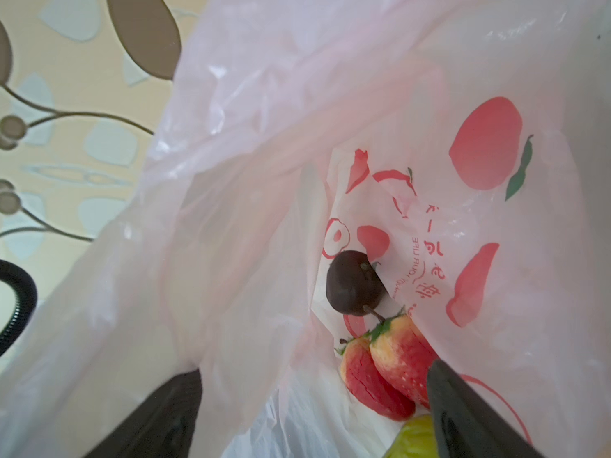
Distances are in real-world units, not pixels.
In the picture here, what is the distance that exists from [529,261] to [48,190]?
0.545 m

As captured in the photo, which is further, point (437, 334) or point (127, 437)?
point (437, 334)

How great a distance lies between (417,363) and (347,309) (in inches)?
3.19

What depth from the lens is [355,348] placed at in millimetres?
267

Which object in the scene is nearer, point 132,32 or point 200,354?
point 200,354

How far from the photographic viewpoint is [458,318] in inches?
7.98

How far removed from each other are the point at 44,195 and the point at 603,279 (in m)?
0.575

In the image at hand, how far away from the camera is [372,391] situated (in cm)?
24.4

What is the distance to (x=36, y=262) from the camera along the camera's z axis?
0.396m

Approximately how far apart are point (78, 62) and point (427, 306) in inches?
20.13

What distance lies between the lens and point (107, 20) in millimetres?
379

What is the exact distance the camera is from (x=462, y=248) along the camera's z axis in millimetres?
213

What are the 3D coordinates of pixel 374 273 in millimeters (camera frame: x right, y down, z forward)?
(71, 42, 281)

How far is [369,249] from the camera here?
0.977 ft

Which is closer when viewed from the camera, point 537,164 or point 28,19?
point 537,164

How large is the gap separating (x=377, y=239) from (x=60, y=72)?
461 millimetres

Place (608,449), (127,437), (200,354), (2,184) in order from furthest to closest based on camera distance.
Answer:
(2,184) > (200,354) > (608,449) > (127,437)

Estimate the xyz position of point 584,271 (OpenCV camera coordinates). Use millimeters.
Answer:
(157, 22, 151)

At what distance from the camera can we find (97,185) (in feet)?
1.339

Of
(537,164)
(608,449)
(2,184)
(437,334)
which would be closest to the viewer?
(608,449)

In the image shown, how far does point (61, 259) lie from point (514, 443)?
1.722ft

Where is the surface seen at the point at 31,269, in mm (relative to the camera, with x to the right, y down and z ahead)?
(-380, 52, 395)

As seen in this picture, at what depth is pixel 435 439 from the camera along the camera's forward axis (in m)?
0.220
